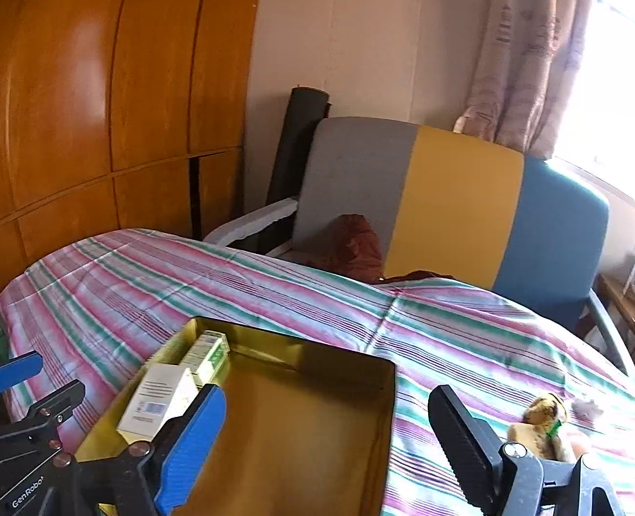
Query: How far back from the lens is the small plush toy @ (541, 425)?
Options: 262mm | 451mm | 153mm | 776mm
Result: 262mm
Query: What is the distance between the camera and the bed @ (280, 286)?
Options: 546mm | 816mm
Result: 546mm
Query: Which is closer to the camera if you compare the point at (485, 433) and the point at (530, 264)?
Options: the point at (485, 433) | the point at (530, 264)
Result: the point at (485, 433)
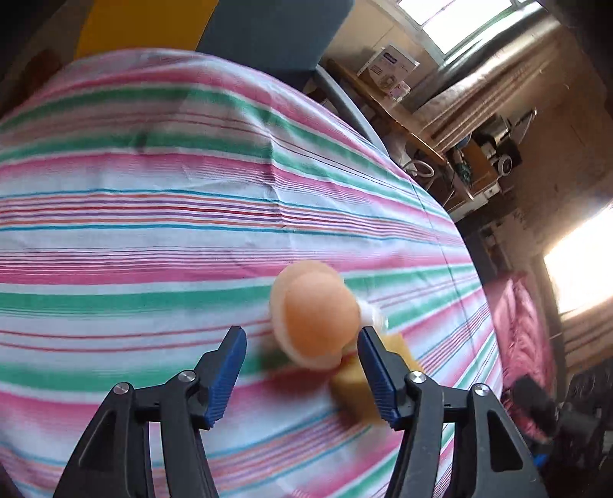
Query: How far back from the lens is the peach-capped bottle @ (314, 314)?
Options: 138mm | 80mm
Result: 138mm
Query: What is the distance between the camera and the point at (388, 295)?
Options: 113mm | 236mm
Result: 236mm
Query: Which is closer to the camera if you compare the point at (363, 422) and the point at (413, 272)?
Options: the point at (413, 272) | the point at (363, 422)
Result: the point at (363, 422)
